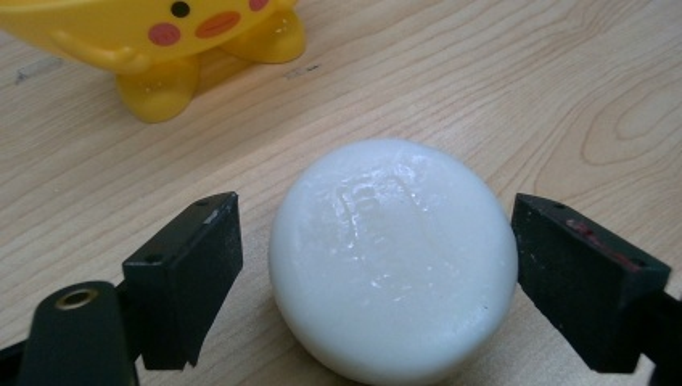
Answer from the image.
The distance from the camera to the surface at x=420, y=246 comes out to 9 centimetres.
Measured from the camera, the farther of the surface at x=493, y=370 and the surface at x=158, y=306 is the surface at x=493, y=370.
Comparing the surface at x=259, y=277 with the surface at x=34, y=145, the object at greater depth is the surface at x=34, y=145.
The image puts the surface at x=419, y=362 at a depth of 8 centimetres.
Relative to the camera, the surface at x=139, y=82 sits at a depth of 14 centimetres.
